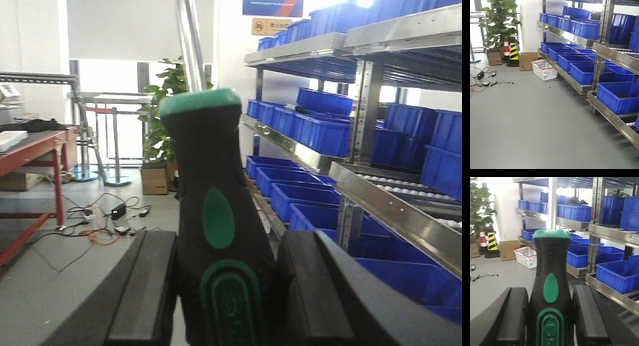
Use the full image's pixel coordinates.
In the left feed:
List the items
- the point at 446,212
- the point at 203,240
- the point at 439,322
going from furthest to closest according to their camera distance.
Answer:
1. the point at 446,212
2. the point at 203,240
3. the point at 439,322

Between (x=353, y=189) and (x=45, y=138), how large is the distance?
2090 millimetres

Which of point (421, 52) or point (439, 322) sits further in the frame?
point (421, 52)

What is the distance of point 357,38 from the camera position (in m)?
1.30

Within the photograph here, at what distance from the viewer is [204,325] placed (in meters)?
0.10

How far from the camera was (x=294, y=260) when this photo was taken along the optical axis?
9.2cm

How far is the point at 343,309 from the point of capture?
0.08 m

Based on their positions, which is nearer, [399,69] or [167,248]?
[167,248]

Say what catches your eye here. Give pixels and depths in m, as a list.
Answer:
- matching screwdriver [210, 157]: 0.103 m
- red table [28, 155]: 2.198 m

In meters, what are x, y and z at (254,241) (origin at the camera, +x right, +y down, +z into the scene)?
(0.007, 0.022, 0.099)

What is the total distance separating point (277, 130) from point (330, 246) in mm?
2168

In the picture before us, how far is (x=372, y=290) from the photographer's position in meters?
0.08

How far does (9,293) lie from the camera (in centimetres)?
200.0

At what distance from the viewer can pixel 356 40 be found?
1.30 meters

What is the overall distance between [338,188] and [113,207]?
238.0cm

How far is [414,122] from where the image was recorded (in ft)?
5.49

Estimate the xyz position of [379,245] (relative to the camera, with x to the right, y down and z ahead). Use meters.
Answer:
(0.765, 0.429, 1.845)

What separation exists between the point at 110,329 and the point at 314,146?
1.68m
